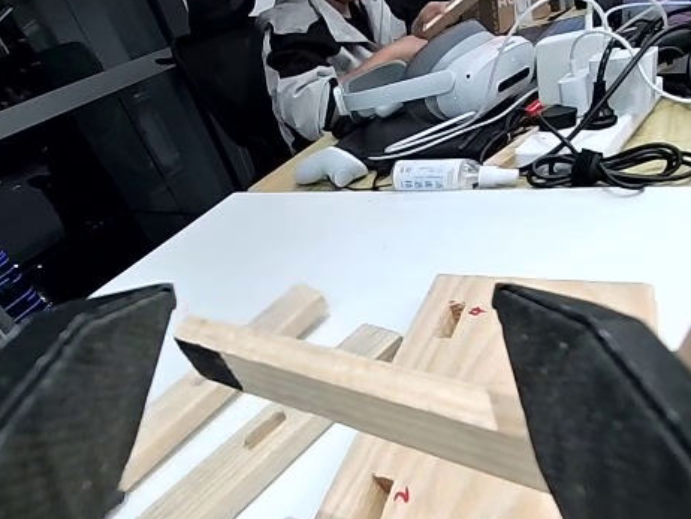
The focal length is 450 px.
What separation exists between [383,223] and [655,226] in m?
0.24

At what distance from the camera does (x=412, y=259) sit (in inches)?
16.75

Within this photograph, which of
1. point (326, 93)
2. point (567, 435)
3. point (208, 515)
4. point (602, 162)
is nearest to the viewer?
point (567, 435)

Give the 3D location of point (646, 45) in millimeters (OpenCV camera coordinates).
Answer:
(300, -213, 466)

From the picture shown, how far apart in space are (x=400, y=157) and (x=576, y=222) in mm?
269

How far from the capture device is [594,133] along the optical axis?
490 millimetres

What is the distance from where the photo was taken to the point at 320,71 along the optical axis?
952mm

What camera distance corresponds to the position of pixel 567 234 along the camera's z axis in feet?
1.28

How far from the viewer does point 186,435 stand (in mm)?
315

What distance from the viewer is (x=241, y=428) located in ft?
0.94

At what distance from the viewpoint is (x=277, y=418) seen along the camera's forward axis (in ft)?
0.94

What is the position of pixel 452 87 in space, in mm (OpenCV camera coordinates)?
(133, -215, 578)

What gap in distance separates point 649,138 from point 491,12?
859 mm

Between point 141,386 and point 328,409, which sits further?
point 328,409

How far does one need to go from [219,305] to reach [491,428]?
15.48 inches

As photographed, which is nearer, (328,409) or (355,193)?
(328,409)

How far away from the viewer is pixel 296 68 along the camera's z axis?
98.0cm

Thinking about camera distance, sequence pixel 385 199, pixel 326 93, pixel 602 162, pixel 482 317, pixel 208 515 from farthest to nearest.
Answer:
pixel 326 93, pixel 385 199, pixel 602 162, pixel 482 317, pixel 208 515

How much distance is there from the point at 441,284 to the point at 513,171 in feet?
0.70

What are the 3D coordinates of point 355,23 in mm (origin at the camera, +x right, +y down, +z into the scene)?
(23, -570, 1109)

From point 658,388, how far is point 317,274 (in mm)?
402

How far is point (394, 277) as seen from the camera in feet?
1.35

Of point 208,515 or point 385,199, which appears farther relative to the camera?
point 385,199
